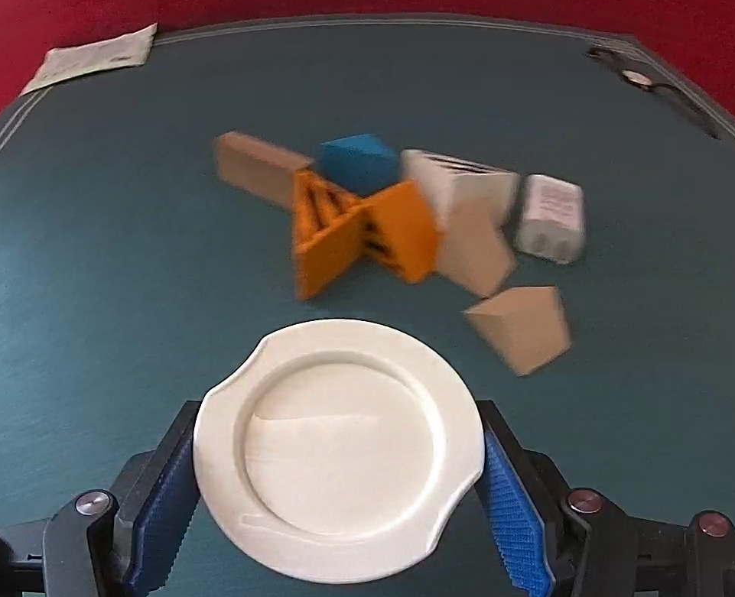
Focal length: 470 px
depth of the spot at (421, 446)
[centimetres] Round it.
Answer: I'd say 11 centimetres.
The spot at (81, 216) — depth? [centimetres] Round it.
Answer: About 24 centimetres from the camera.
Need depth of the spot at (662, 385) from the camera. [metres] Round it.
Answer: 0.18 metres or so.
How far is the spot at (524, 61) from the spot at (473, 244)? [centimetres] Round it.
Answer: Straight line: 31 centimetres.
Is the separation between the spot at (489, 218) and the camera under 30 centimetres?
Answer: Yes.
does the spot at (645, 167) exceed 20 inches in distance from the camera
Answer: No.
